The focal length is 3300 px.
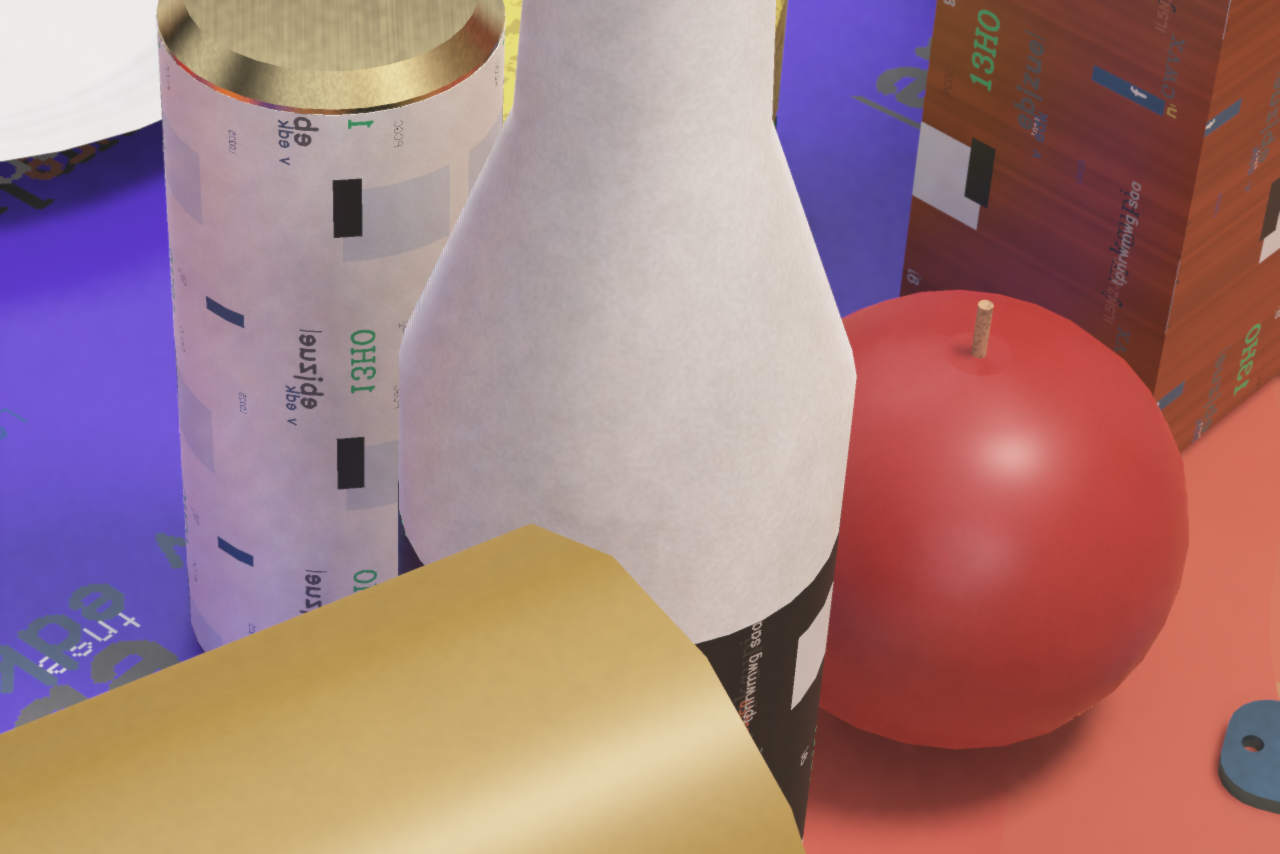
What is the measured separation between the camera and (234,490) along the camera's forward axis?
53.8 cm

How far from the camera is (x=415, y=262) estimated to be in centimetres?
50.7

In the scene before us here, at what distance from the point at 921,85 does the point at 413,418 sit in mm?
324

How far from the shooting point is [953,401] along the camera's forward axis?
20.95 inches

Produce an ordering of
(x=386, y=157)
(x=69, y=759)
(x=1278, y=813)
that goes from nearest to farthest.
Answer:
(x=69, y=759), (x=386, y=157), (x=1278, y=813)

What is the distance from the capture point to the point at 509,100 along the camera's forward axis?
2.105 feet

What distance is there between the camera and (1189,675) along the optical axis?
590mm

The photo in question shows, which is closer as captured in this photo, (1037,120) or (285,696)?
(285,696)

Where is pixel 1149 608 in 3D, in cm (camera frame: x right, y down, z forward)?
(8.4, 3.0, 54.2)

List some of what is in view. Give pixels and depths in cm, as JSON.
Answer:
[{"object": "can", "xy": [307, 274], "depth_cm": 50.3}]

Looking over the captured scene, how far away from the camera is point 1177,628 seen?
1.964 ft

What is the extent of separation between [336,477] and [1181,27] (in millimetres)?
164

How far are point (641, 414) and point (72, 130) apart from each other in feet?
0.956

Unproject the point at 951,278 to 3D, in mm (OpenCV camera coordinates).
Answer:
(60, -28, 632)

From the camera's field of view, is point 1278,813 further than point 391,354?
Yes

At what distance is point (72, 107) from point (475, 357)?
30.1 cm

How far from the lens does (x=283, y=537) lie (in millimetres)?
540

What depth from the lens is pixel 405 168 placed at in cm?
49.4
